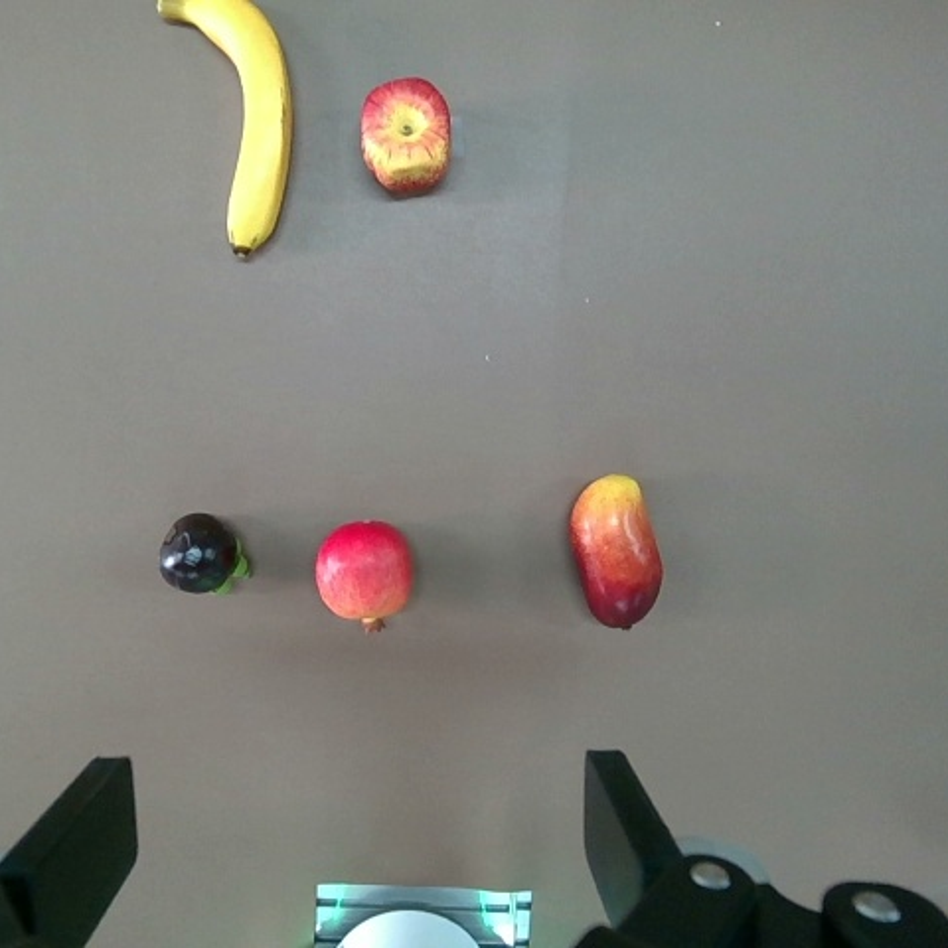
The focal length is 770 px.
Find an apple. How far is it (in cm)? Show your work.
Location: (403, 109)
Endpoints: (362, 136), (449, 136)
Apparent size = 449 - 362 = 87 px
Actual size ≈ 6.0 cm
Depth = focal length · actual size / apparent size = 770 · 6.0 / 87 = 53.1 cm
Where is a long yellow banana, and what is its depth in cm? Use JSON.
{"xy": [273, 103], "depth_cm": 54.4}
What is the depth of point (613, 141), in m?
0.577
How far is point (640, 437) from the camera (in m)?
0.616
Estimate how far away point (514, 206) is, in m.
0.587
